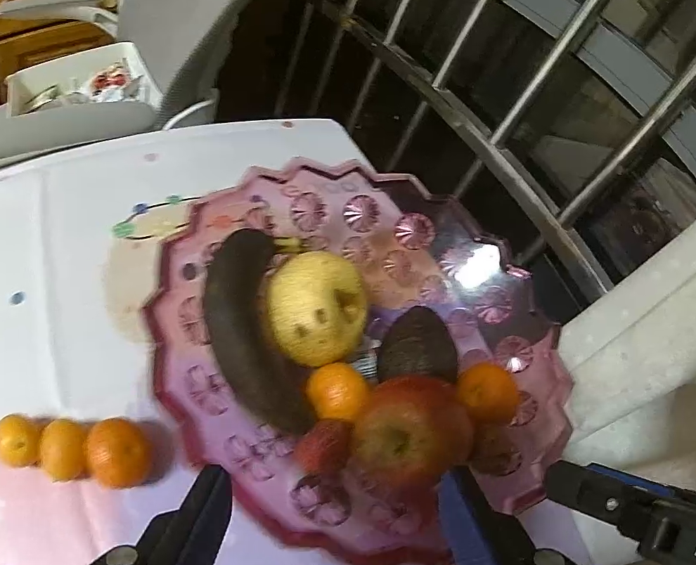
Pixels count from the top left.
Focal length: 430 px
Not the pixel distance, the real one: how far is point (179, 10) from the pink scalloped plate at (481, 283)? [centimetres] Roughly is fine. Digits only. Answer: 53
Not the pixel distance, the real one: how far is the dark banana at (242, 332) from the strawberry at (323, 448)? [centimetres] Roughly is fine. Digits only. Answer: 7
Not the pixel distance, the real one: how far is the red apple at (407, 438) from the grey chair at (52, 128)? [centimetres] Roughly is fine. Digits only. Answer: 41
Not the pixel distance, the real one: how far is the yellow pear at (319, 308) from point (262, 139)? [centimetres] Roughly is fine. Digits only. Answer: 25
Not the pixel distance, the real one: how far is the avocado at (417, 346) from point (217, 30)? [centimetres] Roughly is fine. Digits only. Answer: 41
